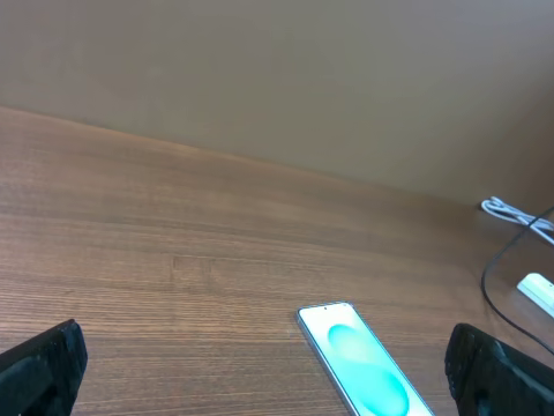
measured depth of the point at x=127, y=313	11.8 in
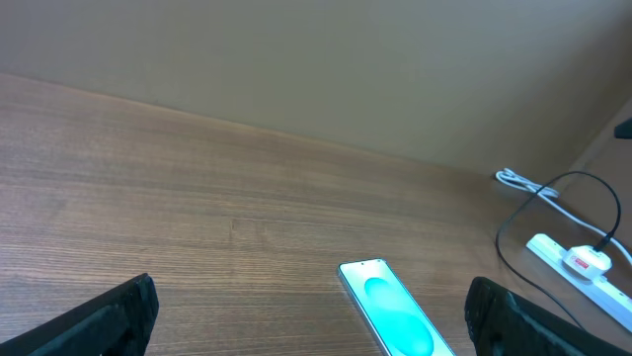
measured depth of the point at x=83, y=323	2.6 in
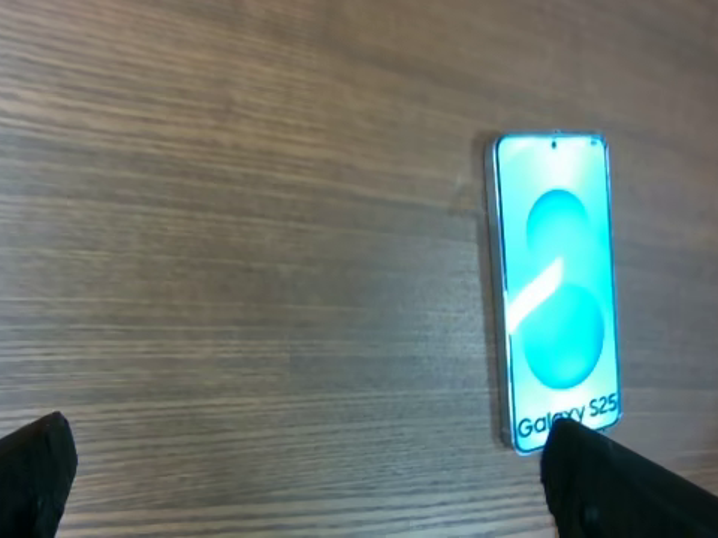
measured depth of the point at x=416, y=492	8.2 in
